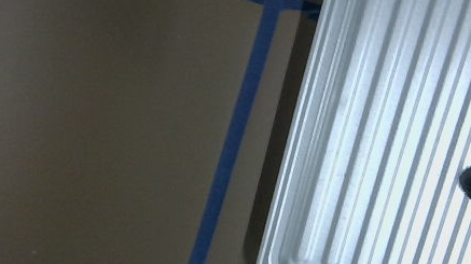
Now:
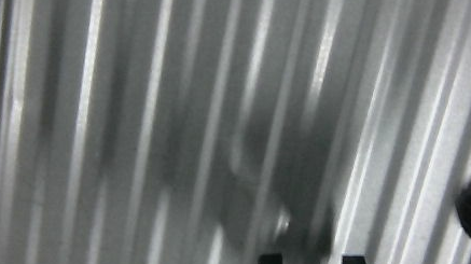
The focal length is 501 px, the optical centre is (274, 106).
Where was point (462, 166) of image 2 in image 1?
out of view
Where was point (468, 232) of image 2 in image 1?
out of view
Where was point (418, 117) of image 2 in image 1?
out of view
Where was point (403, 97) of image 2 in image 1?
out of view
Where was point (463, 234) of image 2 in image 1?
out of view
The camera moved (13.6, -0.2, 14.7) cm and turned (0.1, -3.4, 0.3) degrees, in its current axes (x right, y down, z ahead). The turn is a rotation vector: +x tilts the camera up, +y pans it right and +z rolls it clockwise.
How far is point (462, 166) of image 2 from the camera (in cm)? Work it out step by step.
Match in image 1: out of view, so can't triangulate
Depth ~ 16.3 cm
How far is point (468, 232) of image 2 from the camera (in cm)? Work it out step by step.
Match in image 1: out of view, so can't triangulate
Depth ~ 16.3 cm
